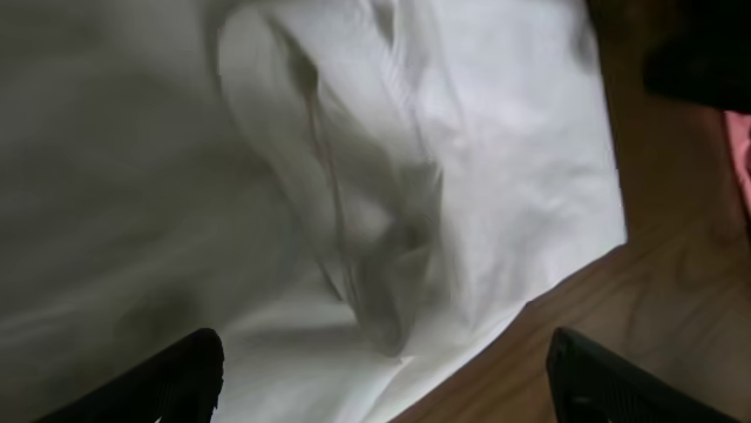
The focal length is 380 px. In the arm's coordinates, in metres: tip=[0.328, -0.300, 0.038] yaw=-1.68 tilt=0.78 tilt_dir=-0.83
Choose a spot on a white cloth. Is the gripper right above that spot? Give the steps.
White cloth: pixel (262, 263)
Spot straight below the gripper: (310, 321)
Error right in the picture ≈ -0.017 m
Error up in the picture ≈ 0.020 m
Picture right, in the arm's axes = (cos(yaw), sin(yaw)) = (cos(-1.68), sin(-1.68)) = (-0.109, -0.994)
Picture up, in the arm's axes = (-sin(yaw), cos(yaw)) = (0.994, -0.109)
Move = error right * picture right + error up * picture up = -0.017 * (-0.109, -0.994) + 0.020 * (0.994, -0.109) = (0.022, 0.015) m
Goal = tip + move = (0.328, -0.300) + (0.022, 0.015) = (0.350, -0.285) m
Distance to move = sqrt(0.022^2 + 0.015^2) = 0.027 m
Lined up (within 0.02 m)? 0.027 >= 0.02, so no
